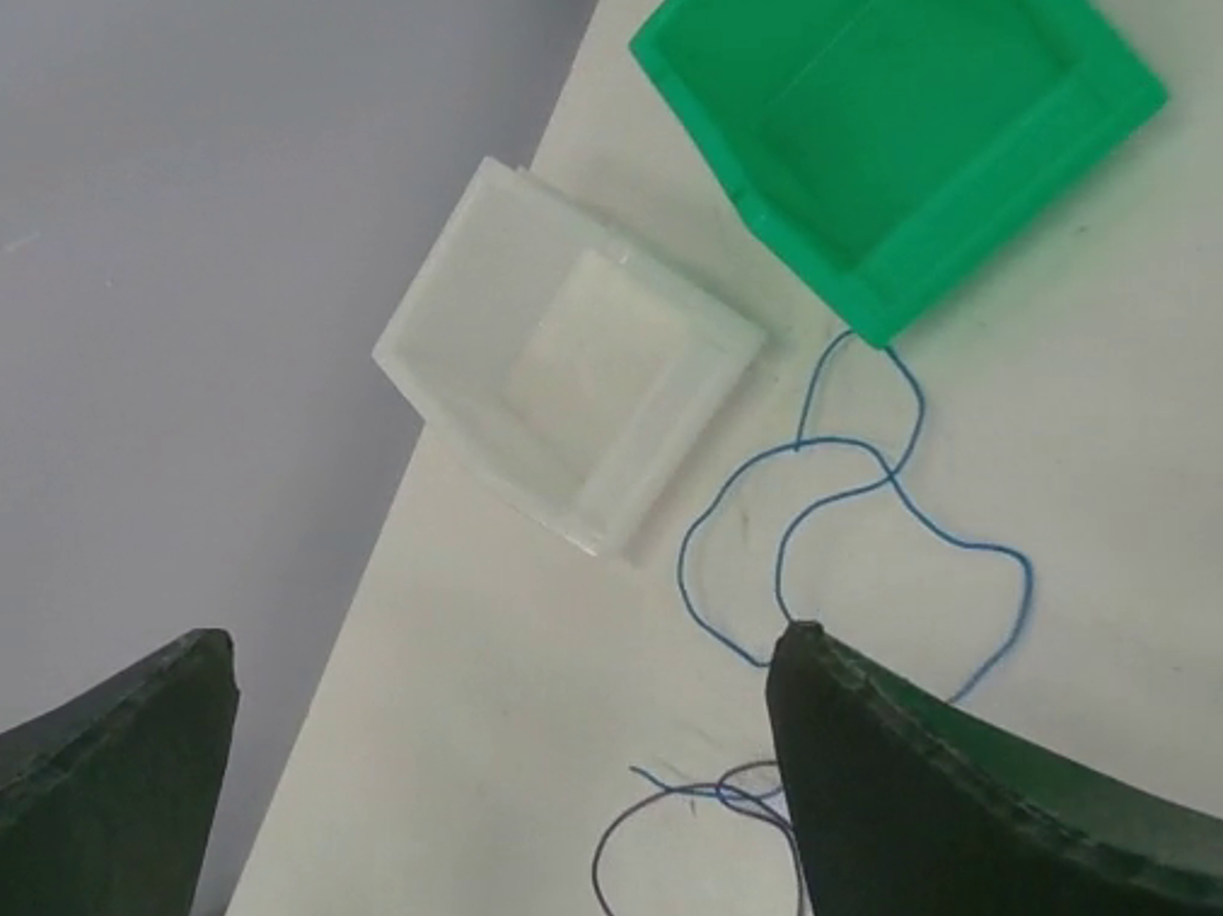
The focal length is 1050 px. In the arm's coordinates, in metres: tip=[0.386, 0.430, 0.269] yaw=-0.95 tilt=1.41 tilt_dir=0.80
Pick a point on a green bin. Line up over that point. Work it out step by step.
Green bin: pixel (897, 78)
Spot straight below the gripper: (1118, 821)
Error right in the image ~ -0.010 m
Error up in the image ~ 0.302 m
Image right, in the arm's axes = (cos(yaw), sin(yaw)) = (cos(-0.95), sin(-0.95)) = (0.582, -0.813)
Image up, in the arm's axes = (-sin(yaw), cos(yaw)) = (0.813, 0.582)
Move = error right * image right + error up * image up = -0.010 * (0.582, -0.813) + 0.302 * (0.813, 0.582) = (0.240, 0.184) m
Target = tip + move = (0.386, 0.430) + (0.240, 0.184) = (0.626, 0.614) m
Distance to move = sqrt(0.240**2 + 0.184**2) = 0.302 m
Lined up before the move (within 0.02 m)? 0.302 >= 0.02, so no
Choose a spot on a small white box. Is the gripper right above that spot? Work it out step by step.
Small white box: pixel (564, 356)
Spot straight below the gripper: (1118, 821)
Error right in the image ~ -0.199 m
Error up in the image ~ 0.254 m
Image right, in the arm's axes = (cos(yaw), sin(yaw)) = (cos(-0.95), sin(-0.95)) = (0.582, -0.813)
Image up, in the arm's axes = (-sin(yaw), cos(yaw)) = (0.813, 0.582)
Move = error right * image right + error up * image up = -0.199 * (0.582, -0.813) + 0.254 * (0.813, 0.582) = (0.091, 0.310) m
Target = tip + move = (0.386, 0.430) + (0.091, 0.310) = (0.477, 0.740) m
Distance to move = sqrt(0.091**2 + 0.310**2) = 0.323 m
Lined up (within 0.02 m)? 0.323 >= 0.02, so no
